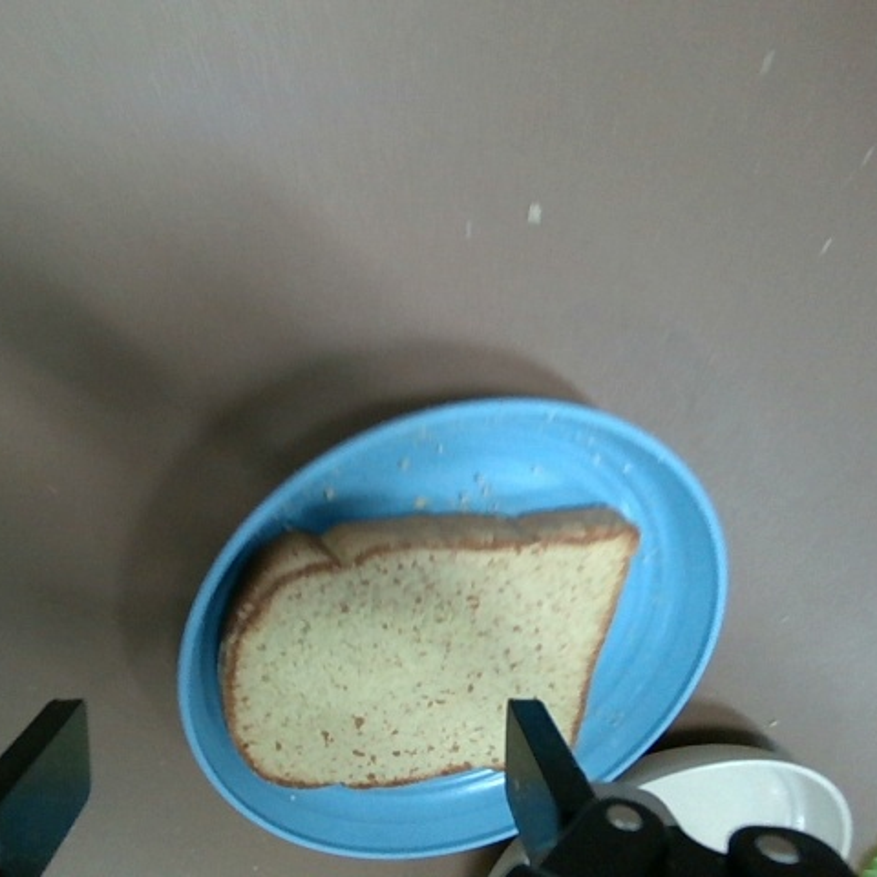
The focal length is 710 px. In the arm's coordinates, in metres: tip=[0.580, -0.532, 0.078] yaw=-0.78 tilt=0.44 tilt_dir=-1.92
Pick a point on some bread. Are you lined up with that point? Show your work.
Bread: at (430, 651)
Going straight down, the gripper lands at: (270, 553)
Gap right in the image ≈ 0.051 m
Gap up in the image ≈ -0.045 m
Image right, in the arm's axes = (cos(yaw), sin(yaw)) = (cos(-0.78), sin(-0.78)) = (0.711, -0.703)
Image up, in the arm's axes = (-sin(yaw), cos(yaw)) = (0.703, 0.711)
Move = gap right × image right + gap up × image up = 0.051 × (0.711, -0.703) + (-0.045) × (0.703, 0.711) = (0.005, -0.068) m
Goal = tip + move = (0.580, -0.532) + (0.005, -0.068) = (0.585, -0.600) m
Length of the move = √(0.005² + (-0.068)²) = 0.068 m
Lined up (within 0.02 m)? 0.068 ≥ 0.02, so no
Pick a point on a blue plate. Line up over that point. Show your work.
Blue plate: at (676, 549)
Going straight down, the gripper lands at: (270, 553)
Gap right in the image ≈ 0.146 m
Gap up in the image ≈ -0.022 m
Image right, in the arm's axes = (cos(yaw), sin(yaw)) = (cos(-0.78), sin(-0.78)) = (0.711, -0.703)
Image up, in the arm's axes = (-sin(yaw), cos(yaw)) = (0.703, 0.711)
Move = gap right × image right + gap up × image up = 0.146 × (0.711, -0.703) + (-0.022) × (0.703, 0.711) = (0.088, -0.118) m
Goal = tip + move = (0.580, -0.532) + (0.088, -0.118) = (0.668, -0.650) m
Length of the move = √(0.088² + (-0.118)²) = 0.147 m
Lined up already (within 0.02 m)? 0.147 ≥ 0.02, so no
